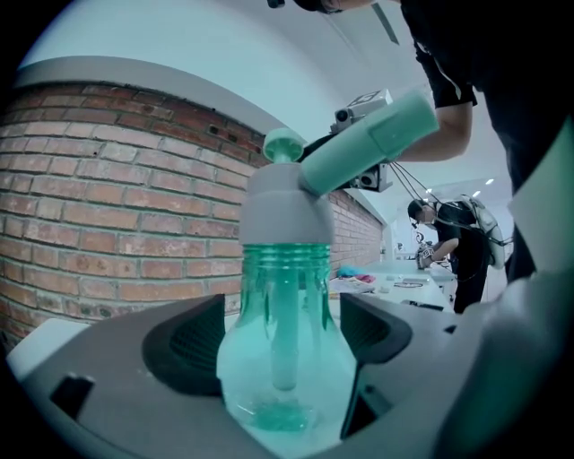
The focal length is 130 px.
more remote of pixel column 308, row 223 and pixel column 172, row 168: pixel column 172, row 168
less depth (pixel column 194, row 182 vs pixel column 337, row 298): pixel column 194, row 182
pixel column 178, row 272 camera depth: 29 cm
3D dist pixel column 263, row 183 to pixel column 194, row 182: 38 cm
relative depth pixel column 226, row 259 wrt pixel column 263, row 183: 32 cm
